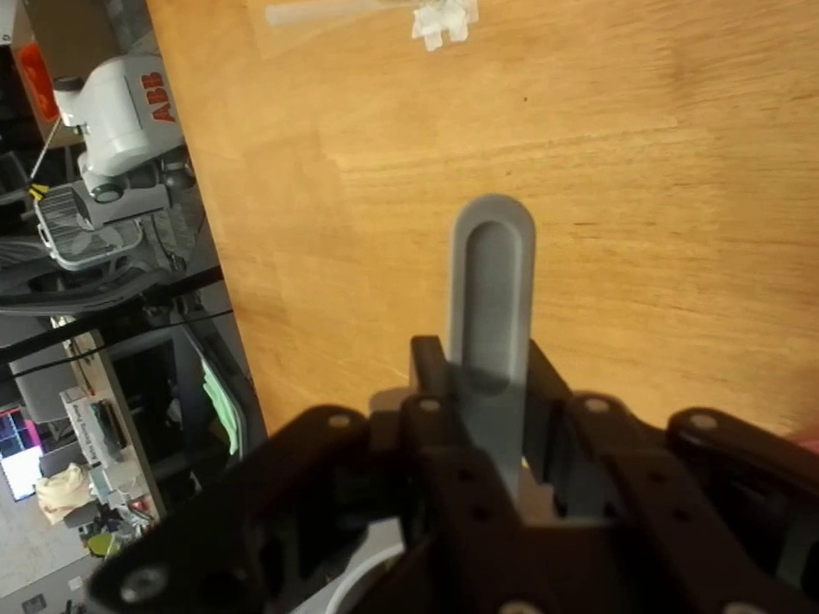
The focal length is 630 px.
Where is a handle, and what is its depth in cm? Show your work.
Position in the image: (494, 270)
Edge pixels: (449, 344), (529, 347)
Size in the image = √((529 - 449)² + (347 - 344)²) = 80 px
Physical size ≈ 1.9 cm
Depth = focal length × physical size / size in the image = 630 × 1.9 / 80 = 15.0 cm
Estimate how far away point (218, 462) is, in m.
2.630
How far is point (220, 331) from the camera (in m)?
1.981
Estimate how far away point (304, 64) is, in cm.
42.8
